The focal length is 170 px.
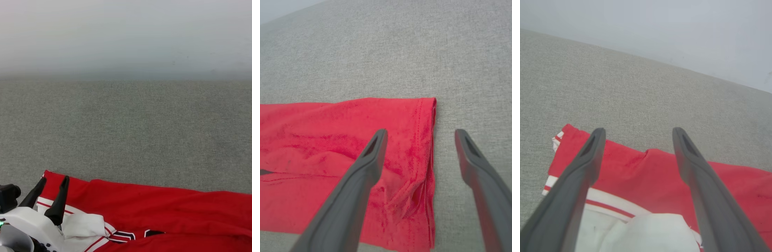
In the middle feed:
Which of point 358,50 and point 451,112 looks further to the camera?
point 358,50

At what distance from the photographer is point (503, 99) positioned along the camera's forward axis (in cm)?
14.9

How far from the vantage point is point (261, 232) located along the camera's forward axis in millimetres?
218

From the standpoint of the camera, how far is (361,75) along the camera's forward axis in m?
0.233

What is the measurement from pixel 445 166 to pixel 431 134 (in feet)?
0.108

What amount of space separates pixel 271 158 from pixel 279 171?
0.060 feet

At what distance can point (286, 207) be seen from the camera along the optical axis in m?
0.203

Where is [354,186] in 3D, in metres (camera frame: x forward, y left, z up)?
(0.074, 0.013, -0.025)

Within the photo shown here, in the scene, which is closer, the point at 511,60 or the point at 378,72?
the point at 511,60

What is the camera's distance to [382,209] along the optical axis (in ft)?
0.513

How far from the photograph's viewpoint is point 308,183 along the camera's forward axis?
19.9 centimetres

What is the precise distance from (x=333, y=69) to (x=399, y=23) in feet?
0.393

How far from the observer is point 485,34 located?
18.5 centimetres

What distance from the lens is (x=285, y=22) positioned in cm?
42.8

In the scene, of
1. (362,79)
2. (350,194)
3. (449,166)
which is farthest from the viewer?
(362,79)

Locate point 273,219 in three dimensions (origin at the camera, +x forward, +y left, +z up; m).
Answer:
(0.207, 0.121, -0.101)

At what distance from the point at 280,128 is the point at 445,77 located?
8.26 inches

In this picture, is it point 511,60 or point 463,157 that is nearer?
point 463,157

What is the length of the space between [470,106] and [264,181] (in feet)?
0.832

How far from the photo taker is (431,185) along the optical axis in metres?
0.151

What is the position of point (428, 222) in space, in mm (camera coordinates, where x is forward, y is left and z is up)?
(141, -35, -82)

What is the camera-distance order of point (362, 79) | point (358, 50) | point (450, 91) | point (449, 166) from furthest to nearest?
point (358, 50)
point (362, 79)
point (450, 91)
point (449, 166)

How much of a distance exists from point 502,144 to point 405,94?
0.373 feet
